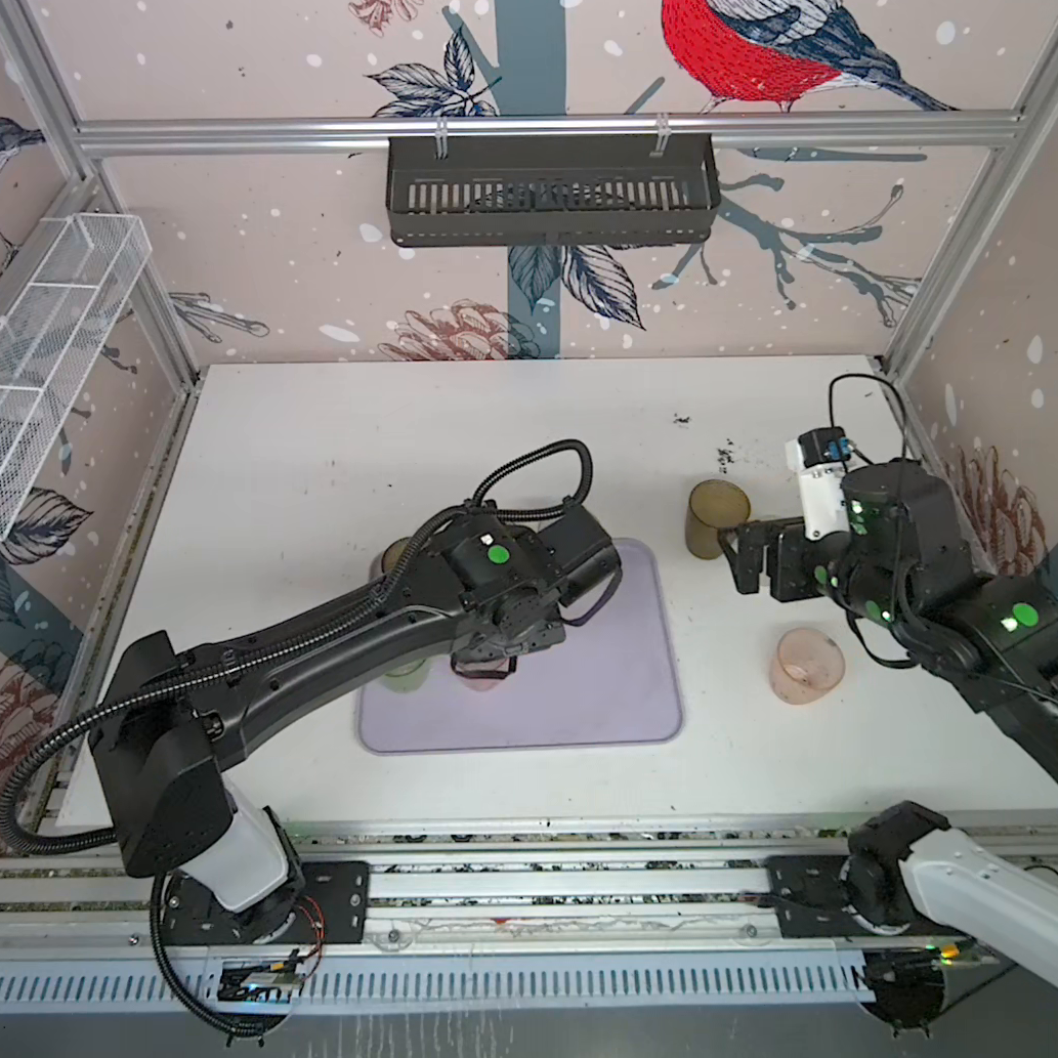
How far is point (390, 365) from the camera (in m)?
1.253
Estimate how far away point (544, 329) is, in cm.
122.1
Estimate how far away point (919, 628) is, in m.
0.501
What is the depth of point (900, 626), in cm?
50.9
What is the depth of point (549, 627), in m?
0.686
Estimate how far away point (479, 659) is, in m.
0.675
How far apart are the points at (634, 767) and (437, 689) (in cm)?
24.1
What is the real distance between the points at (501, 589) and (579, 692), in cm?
43.3
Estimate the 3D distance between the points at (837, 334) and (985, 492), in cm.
32.4
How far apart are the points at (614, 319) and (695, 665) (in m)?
0.563
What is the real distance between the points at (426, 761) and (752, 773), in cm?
36.4
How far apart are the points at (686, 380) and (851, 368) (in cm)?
27.5
